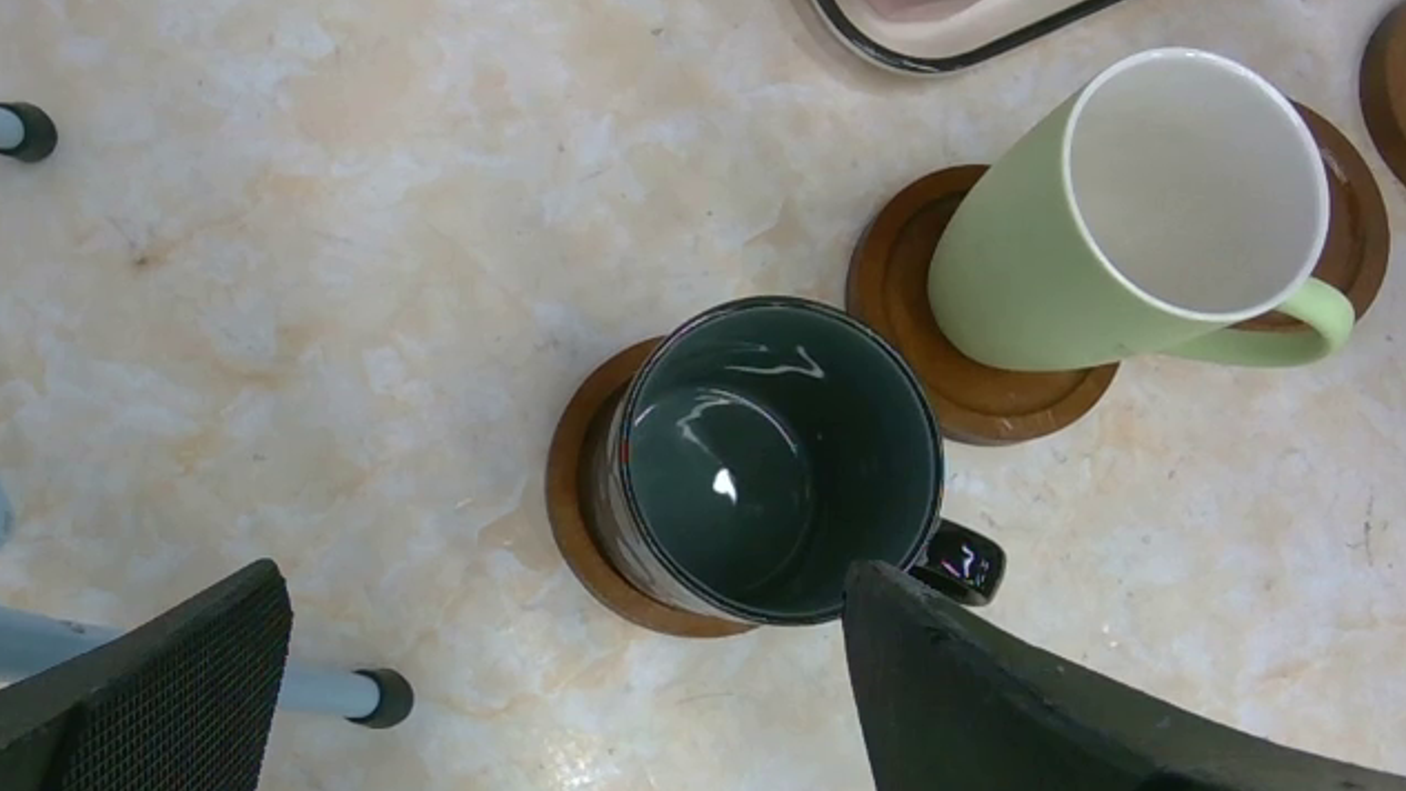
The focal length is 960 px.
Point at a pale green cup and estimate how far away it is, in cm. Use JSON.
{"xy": [1133, 234], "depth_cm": 32.4}
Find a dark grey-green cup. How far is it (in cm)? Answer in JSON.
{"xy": [760, 478], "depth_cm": 34.6}
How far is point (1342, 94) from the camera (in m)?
0.406
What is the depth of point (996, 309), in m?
0.314
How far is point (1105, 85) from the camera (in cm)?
27.1
